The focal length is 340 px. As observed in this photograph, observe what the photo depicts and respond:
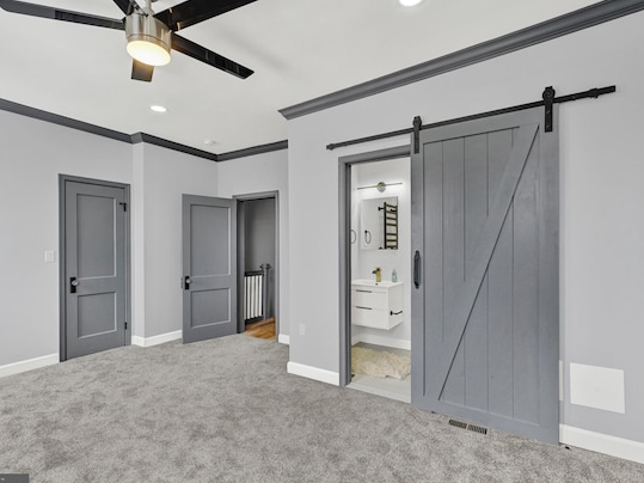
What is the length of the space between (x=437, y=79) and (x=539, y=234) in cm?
139

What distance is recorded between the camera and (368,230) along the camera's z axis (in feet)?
14.5

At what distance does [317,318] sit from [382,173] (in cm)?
213

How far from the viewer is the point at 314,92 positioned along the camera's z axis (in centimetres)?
313

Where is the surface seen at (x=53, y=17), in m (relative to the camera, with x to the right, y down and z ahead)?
(-1.32, -1.10, 1.71)

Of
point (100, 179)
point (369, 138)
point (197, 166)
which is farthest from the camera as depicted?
point (197, 166)

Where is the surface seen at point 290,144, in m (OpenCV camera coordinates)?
(-0.31, -1.00, 3.51)

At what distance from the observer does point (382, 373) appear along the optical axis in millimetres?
3333

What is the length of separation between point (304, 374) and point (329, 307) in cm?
74

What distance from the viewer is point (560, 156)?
2135mm

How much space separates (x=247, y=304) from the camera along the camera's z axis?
5.71 metres

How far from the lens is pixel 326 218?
3253 mm

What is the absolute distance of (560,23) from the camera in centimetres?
210

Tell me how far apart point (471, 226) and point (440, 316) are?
0.71 metres

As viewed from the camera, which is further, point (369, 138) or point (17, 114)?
point (17, 114)

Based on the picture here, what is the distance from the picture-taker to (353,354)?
395cm

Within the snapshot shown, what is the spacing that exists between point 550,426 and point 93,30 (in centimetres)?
391

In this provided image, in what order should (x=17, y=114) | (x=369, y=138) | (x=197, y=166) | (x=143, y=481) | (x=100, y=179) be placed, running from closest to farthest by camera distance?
(x=143, y=481)
(x=369, y=138)
(x=17, y=114)
(x=100, y=179)
(x=197, y=166)

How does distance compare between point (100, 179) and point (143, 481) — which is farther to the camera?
point (100, 179)

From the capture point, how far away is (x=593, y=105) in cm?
205

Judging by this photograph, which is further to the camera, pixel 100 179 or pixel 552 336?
pixel 100 179

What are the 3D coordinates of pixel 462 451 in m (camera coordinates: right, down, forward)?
(0.89, 1.31, 2.08)

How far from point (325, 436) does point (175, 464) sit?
3.05 ft
